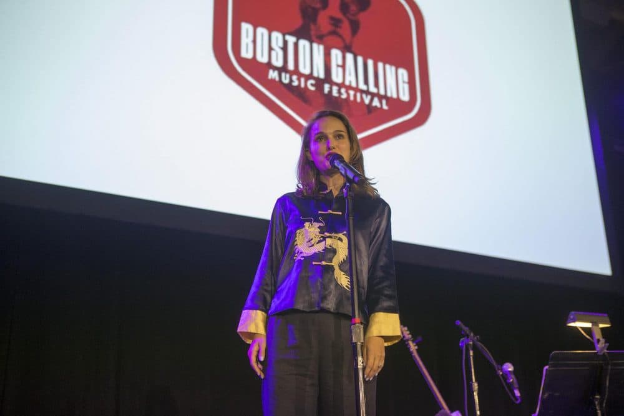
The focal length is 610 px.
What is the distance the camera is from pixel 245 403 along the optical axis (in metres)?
3.11

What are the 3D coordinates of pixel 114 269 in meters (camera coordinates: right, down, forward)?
(-0.97, 0.30, 2.99)

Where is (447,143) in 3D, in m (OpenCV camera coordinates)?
(0.78, -0.37, 3.49)

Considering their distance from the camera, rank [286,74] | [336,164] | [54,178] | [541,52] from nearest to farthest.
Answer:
[336,164] → [54,178] → [286,74] → [541,52]

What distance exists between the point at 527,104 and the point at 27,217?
298 cm

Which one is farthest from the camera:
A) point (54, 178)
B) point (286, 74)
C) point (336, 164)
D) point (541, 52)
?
point (541, 52)

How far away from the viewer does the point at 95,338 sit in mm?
2846

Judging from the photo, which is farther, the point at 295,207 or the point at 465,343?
the point at 465,343

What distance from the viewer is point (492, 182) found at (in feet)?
11.7

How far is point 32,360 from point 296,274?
5.04 ft

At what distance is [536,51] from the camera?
4.08 m

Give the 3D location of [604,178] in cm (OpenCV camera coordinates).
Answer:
(195, -19, 406)

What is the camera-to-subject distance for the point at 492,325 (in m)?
4.16

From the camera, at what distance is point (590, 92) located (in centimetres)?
425

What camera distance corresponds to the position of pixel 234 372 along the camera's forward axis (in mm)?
3133

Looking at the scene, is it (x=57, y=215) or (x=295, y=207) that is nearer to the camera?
(x=295, y=207)

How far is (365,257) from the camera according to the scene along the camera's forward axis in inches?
74.8

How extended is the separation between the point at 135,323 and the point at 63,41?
4.41 ft

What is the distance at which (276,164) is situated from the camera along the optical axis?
299 centimetres

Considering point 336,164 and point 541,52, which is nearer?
point 336,164

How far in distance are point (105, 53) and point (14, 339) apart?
1.33 m

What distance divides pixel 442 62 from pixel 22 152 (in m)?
2.38

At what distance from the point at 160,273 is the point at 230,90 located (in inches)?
39.3
